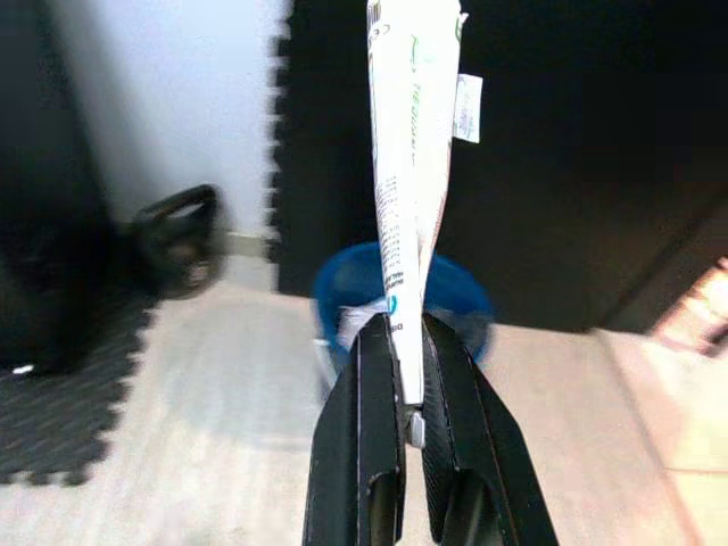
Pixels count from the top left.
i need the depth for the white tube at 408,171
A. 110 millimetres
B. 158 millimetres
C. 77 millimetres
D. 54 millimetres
A. 110 millimetres
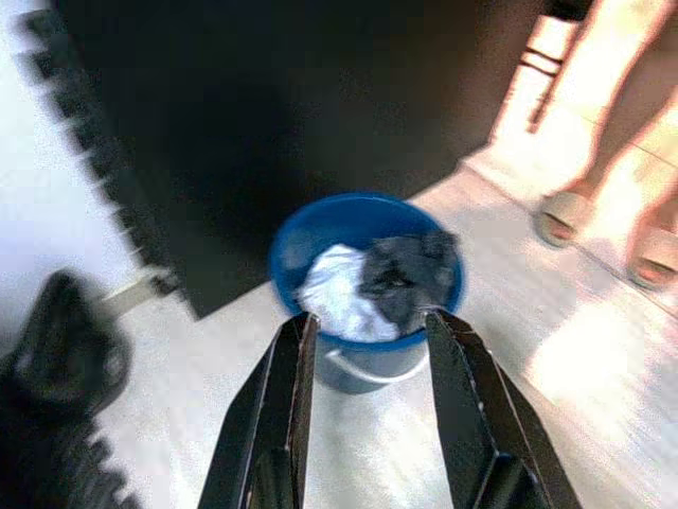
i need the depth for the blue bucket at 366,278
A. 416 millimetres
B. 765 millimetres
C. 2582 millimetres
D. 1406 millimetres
B. 765 millimetres
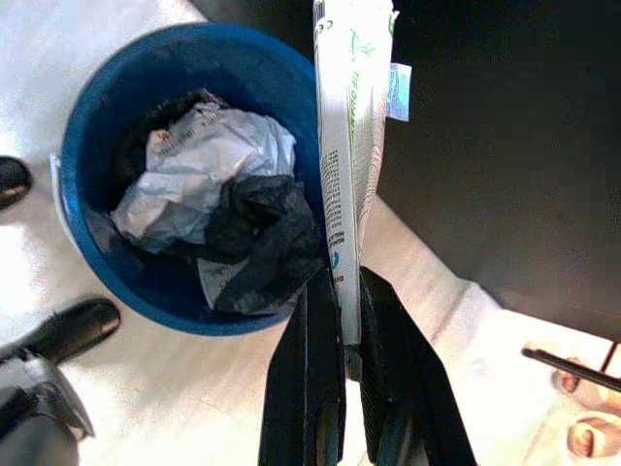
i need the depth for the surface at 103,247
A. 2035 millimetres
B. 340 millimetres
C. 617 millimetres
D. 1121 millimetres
B. 340 millimetres
